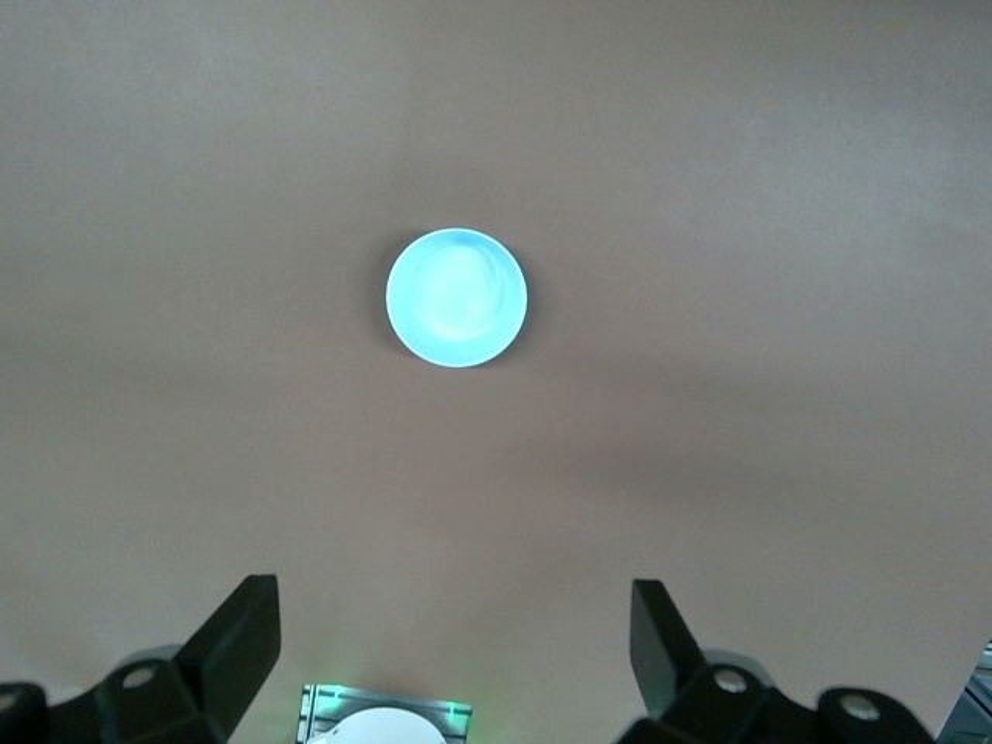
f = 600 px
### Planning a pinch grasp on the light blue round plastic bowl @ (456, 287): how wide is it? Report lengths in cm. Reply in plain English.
The real-world width of the light blue round plastic bowl @ (456, 287) is close to 12 cm.

